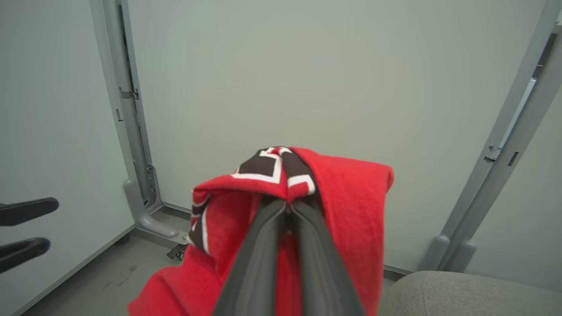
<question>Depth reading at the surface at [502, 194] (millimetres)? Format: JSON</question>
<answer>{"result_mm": 497}</answer>
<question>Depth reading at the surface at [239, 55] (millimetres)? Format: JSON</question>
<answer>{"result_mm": 548}</answer>
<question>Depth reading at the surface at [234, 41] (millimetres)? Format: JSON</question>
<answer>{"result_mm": 537}</answer>
